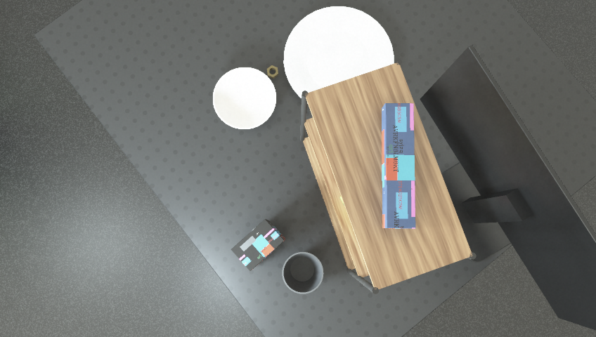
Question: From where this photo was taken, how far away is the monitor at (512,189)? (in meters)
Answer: around 1.00 meters

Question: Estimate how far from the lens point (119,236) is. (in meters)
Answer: around 1.91 meters

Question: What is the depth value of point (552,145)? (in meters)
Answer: around 1.28 meters

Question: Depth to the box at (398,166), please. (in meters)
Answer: around 0.80 meters

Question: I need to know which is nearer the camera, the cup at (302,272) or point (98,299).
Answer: the cup at (302,272)

